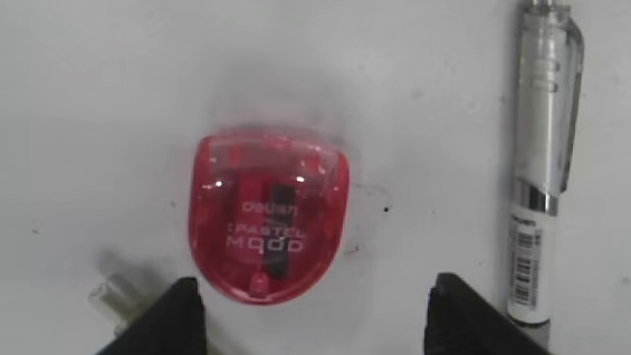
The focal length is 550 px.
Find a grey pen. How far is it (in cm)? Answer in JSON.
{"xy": [551, 38], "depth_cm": 12.6}
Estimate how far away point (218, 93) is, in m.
0.132
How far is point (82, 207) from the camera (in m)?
0.138
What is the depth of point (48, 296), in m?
0.146
